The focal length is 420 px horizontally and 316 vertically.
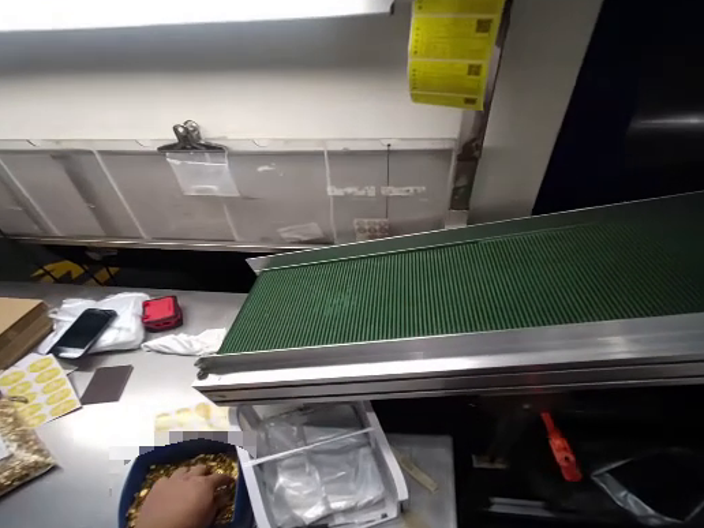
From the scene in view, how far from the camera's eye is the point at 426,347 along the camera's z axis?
0.498 metres

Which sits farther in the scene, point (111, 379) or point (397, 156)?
point (111, 379)

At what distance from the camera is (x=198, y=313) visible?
102.5cm

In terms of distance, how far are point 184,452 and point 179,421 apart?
0.588 ft

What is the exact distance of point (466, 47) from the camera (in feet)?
1.527

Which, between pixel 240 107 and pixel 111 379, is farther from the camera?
pixel 111 379

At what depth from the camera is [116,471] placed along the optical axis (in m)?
0.673

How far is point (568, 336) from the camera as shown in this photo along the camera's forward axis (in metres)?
0.475

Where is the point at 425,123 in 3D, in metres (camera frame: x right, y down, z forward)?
(0.117, -0.293, 0.674)

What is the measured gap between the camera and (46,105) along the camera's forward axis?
78.4cm

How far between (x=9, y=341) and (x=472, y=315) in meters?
0.959

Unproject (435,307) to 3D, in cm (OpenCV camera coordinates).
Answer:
(14.1, 9.6, 70.5)

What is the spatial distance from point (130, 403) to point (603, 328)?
2.690 ft

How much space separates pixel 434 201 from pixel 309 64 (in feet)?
1.170

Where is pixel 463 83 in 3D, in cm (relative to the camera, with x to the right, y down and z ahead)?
(13.0, -27.6, 49.7)

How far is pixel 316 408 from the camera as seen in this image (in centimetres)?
78.5

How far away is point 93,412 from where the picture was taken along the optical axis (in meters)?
0.786

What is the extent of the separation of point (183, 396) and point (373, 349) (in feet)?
1.631

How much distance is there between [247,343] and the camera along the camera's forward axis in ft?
2.328

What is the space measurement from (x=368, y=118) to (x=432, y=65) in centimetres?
21.1

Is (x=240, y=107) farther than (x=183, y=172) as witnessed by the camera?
No
